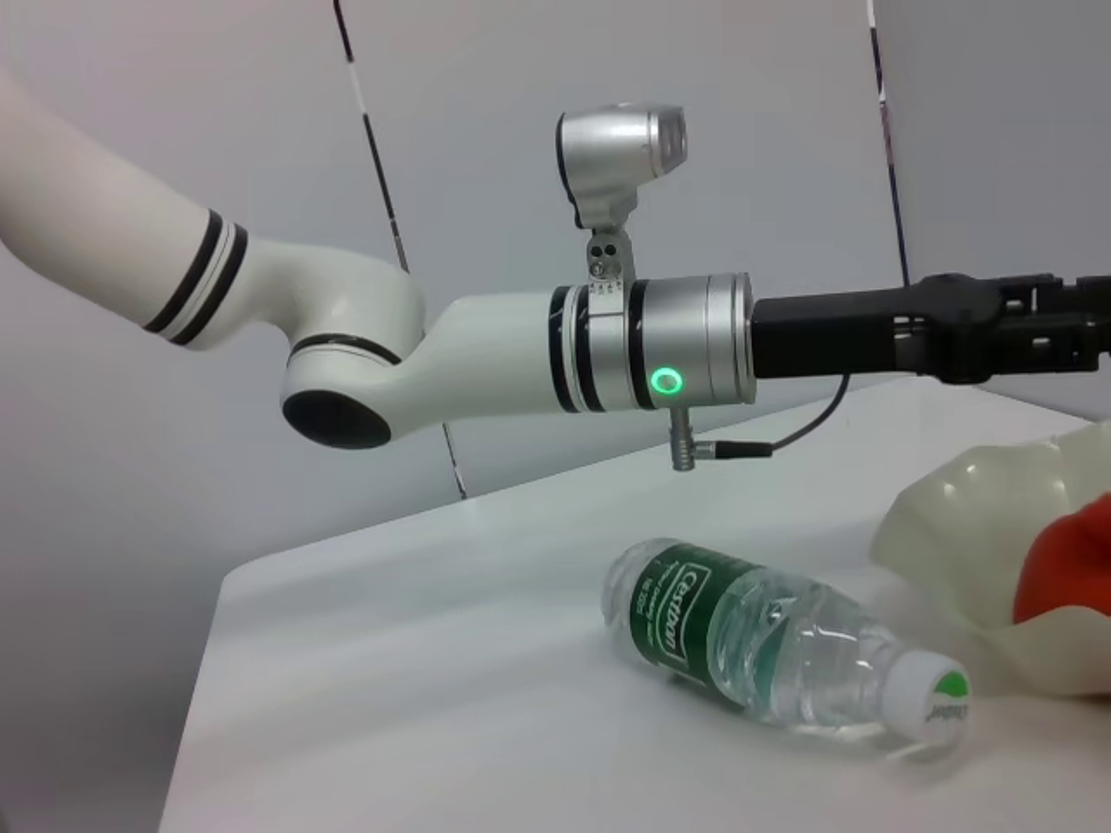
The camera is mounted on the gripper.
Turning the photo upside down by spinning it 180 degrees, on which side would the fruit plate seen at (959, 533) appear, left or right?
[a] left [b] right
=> a
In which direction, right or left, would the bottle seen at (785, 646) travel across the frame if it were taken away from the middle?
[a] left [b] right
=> b
